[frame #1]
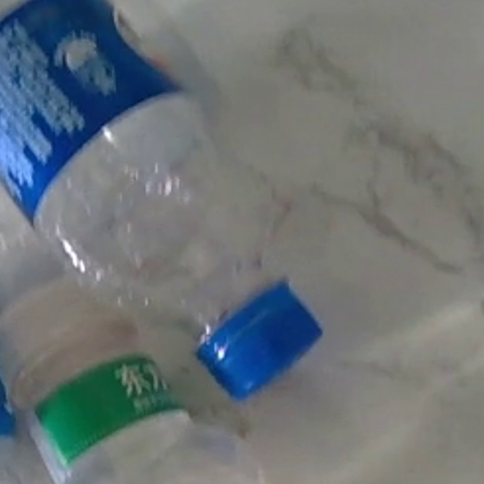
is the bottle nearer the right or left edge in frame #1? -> left
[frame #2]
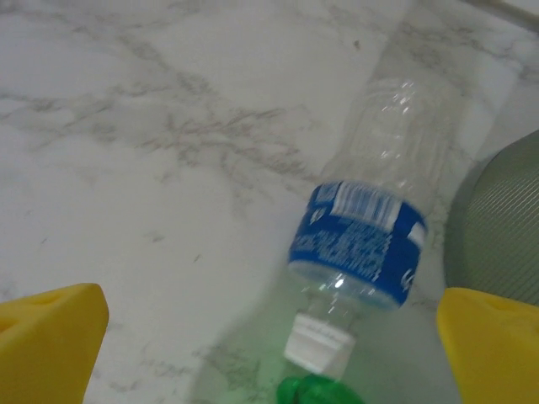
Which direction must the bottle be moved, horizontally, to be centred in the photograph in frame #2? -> left
